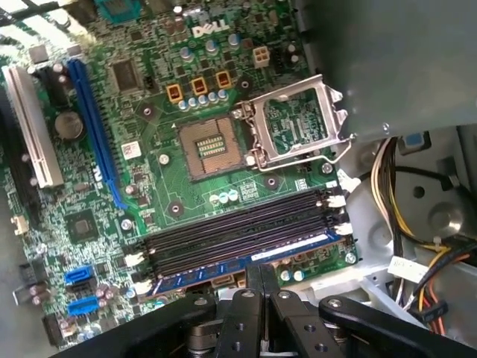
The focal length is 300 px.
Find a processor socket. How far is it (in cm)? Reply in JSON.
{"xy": [212, 148], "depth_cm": 22.0}
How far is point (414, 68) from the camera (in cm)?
12.2
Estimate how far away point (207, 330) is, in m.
0.102
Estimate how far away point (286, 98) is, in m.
0.206
